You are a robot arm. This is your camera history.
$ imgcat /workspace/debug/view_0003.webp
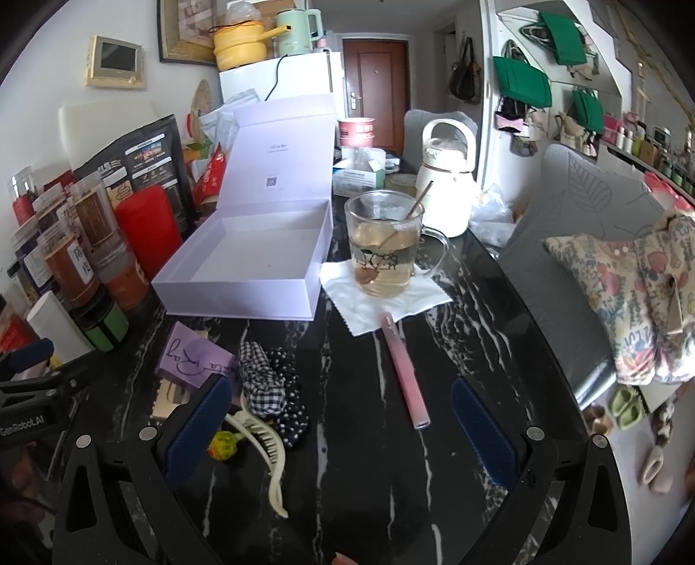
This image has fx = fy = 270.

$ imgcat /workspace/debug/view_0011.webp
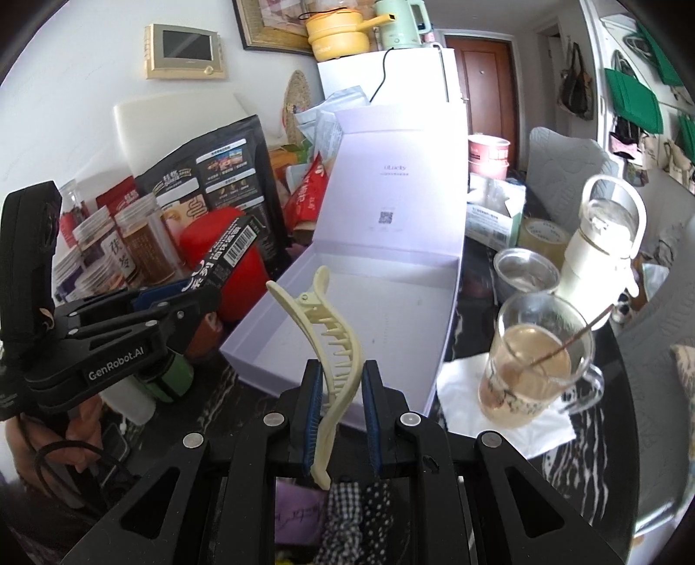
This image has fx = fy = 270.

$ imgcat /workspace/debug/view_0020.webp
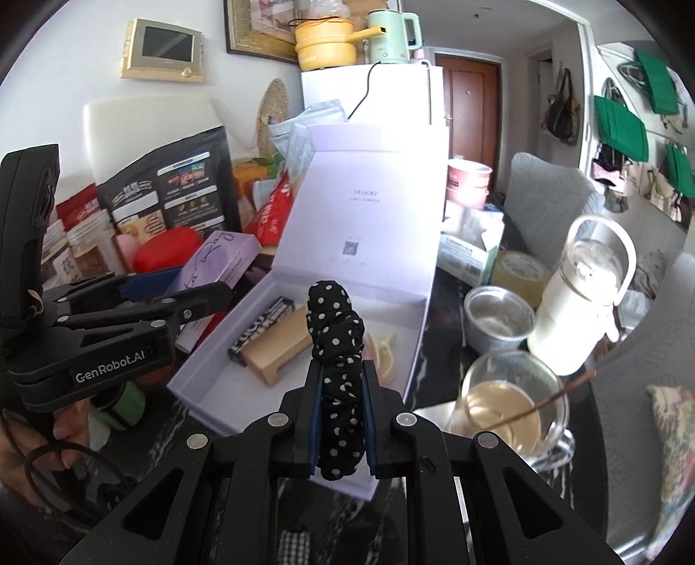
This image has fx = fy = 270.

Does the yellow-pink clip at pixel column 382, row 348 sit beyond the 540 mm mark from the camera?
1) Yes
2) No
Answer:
2)
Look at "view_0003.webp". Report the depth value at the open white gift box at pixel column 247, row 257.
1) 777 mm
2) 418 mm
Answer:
2)
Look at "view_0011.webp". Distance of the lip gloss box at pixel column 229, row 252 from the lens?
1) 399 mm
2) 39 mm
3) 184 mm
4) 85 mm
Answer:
3)
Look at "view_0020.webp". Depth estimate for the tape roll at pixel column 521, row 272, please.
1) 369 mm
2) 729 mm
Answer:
1)
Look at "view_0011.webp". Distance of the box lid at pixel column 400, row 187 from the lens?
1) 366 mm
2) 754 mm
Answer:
1)
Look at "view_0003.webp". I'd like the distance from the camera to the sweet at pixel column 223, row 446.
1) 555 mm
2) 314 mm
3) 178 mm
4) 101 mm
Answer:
3)
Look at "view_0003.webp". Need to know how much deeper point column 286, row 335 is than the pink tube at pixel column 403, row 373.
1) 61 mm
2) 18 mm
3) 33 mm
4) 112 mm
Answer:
1)
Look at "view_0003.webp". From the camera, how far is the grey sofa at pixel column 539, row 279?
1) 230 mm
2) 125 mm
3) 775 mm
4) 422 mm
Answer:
4)
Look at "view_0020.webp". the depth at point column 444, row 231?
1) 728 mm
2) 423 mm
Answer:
2)
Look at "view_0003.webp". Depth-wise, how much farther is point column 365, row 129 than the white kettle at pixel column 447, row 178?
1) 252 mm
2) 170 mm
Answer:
2)
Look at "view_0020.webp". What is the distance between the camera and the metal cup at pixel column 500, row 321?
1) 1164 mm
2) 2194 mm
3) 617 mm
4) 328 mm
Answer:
4)
